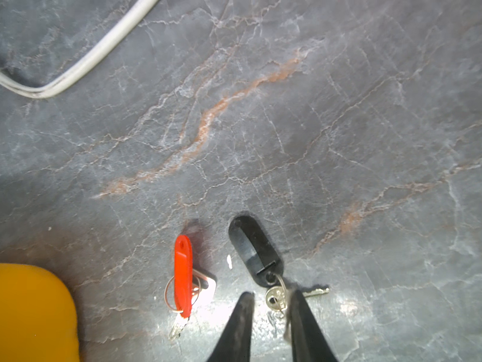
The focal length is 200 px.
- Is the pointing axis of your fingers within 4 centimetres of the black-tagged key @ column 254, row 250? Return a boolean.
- true
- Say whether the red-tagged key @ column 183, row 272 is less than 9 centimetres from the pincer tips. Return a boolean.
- true
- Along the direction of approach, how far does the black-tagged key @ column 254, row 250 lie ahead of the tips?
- approximately 3.7 centimetres
